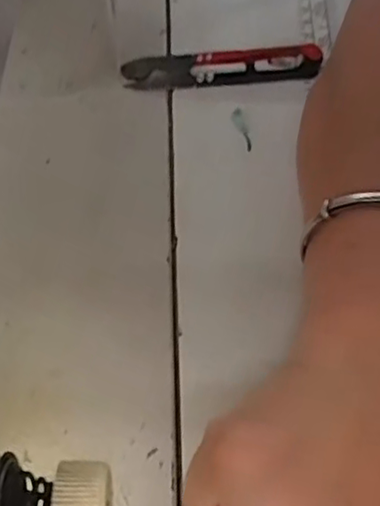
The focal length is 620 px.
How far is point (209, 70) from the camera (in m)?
0.33
